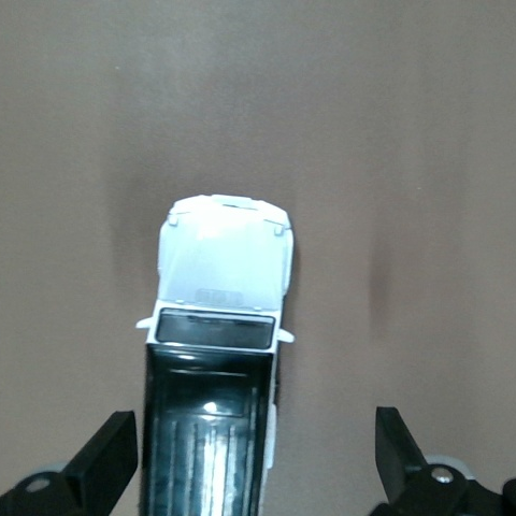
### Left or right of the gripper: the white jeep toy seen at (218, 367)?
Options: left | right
left

